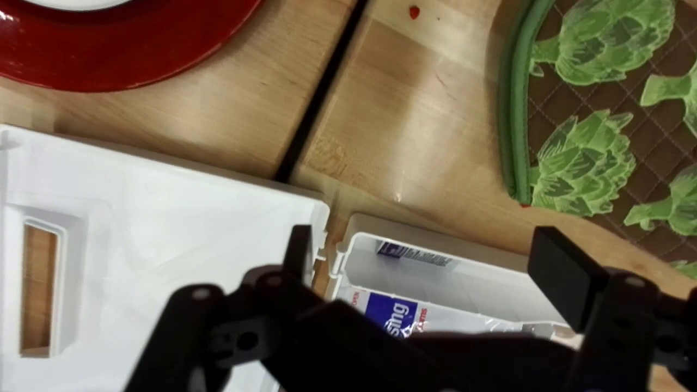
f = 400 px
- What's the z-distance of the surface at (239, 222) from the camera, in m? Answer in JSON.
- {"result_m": 0.288}
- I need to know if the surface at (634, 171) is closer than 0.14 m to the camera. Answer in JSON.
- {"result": false}
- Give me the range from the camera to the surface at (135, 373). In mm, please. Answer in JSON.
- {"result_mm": 80}
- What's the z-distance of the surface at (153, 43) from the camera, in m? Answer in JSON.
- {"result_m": 0.229}
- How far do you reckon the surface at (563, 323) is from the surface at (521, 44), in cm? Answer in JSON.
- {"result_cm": 19.6}
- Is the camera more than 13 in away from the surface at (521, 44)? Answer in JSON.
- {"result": false}
